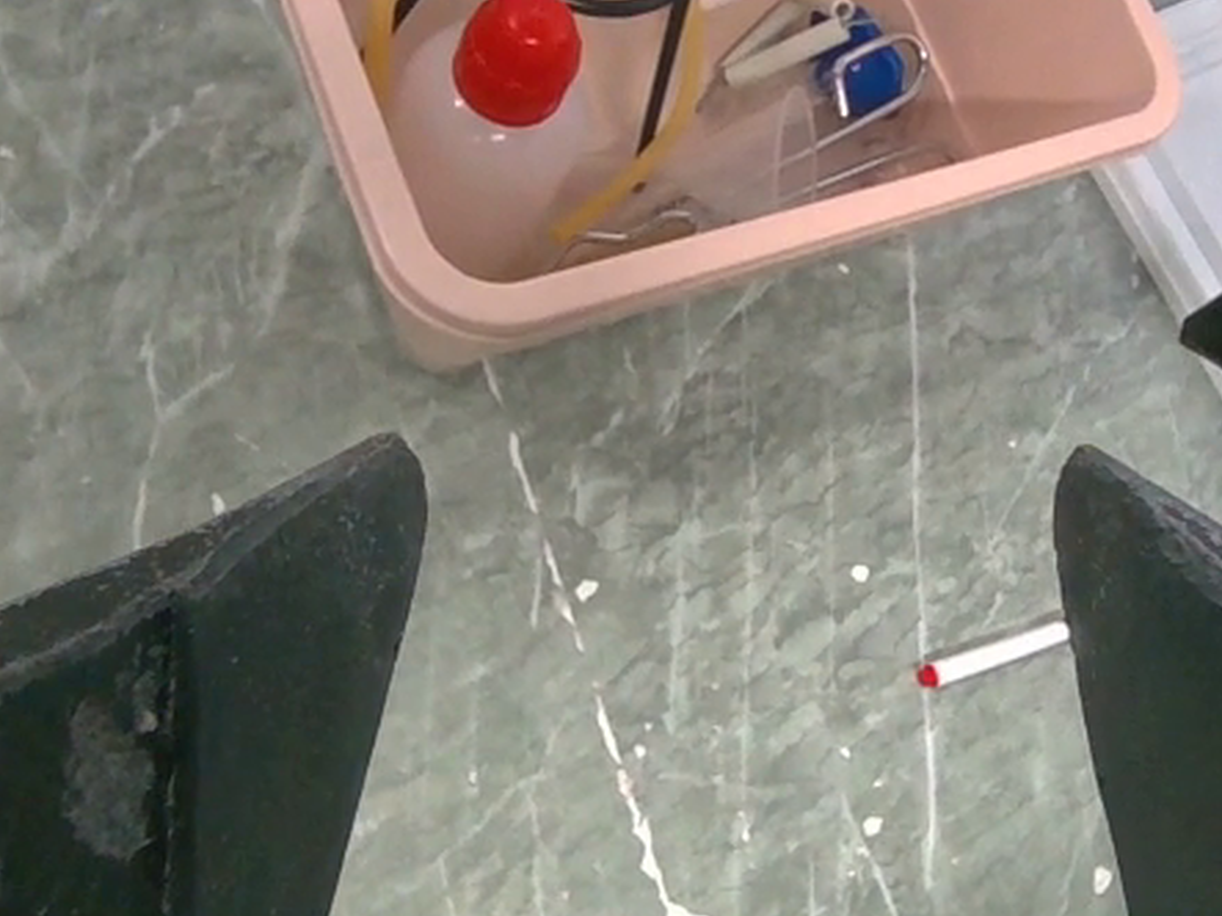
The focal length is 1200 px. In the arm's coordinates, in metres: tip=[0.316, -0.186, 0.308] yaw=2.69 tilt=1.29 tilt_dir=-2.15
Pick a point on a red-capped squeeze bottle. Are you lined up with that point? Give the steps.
Red-capped squeeze bottle: at (489, 117)
Going straight down, the gripper lands at: (403, 661)
Error right in the image ~ -0.009 m (measured parallel to the ground, though from here the point appears right of the landing spot)
Error up in the image ~ 0.145 m
Image right, in the arm's axes = (cos(yaw), sin(yaw)) = (cos(2.69), sin(2.69)) = (-0.900, 0.436)
Image up, in the arm's axes = (-sin(yaw), cos(yaw)) = (-0.436, -0.900)
Move = error right * image right + error up * image up = -0.009 * (-0.900, 0.436) + 0.145 * (-0.436, -0.900) = (-0.055, -0.134) m
Goal = tip + move = (0.316, -0.186) + (-0.055, -0.134) = (0.261, -0.320) m
Distance to move = sqrt((-0.055)**2 + (-0.134)**2) = 0.145 m
Lined up (within 0.02 m)? 0.145 >= 0.02, so no
